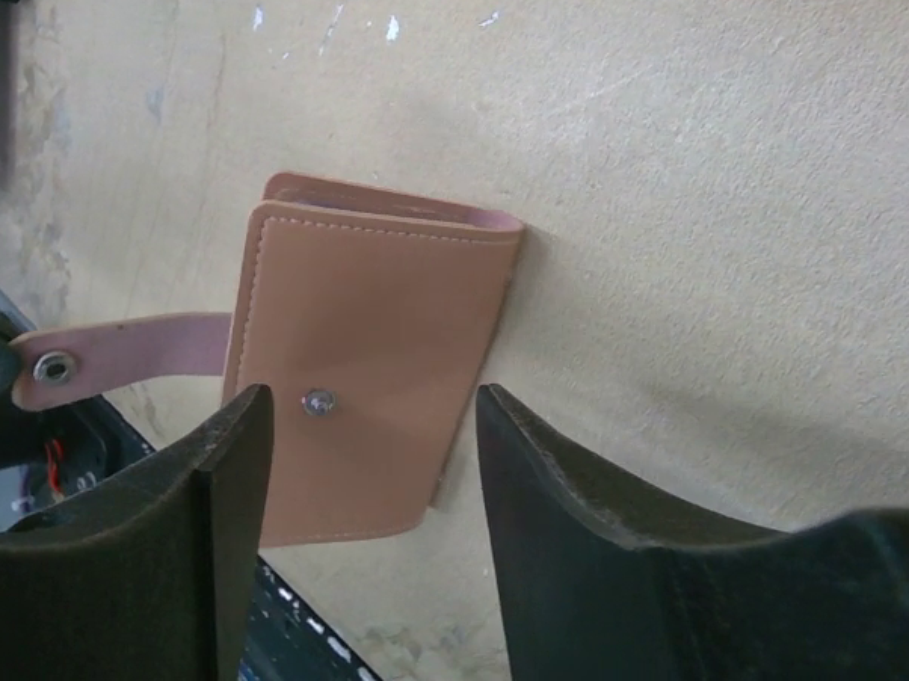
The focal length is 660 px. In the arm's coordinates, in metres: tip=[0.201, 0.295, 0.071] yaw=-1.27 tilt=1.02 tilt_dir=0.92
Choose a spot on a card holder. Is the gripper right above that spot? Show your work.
Card holder: at (378, 290)
Going straight down, the gripper lands at: (519, 361)
Error right in the image ≈ -0.017 m
Error up in the image ≈ 0.022 m
Image right, in the arm's axes = (cos(yaw), sin(yaw)) = (cos(-1.27), sin(-1.27)) = (0.296, -0.955)
Image up, in the arm's axes = (-sin(yaw), cos(yaw)) = (0.955, 0.296)
Move = error right × image right + error up × image up = -0.017 × (0.296, -0.955) + 0.022 × (0.955, 0.296) = (0.016, 0.023) m
Target = tip + move = (0.201, 0.295) + (0.016, 0.023) = (0.217, 0.318) m
Length of the move = √(0.016² + 0.023²) = 0.028 m
Lined up (within 0.02 m)? 0.028 ≥ 0.02, so no
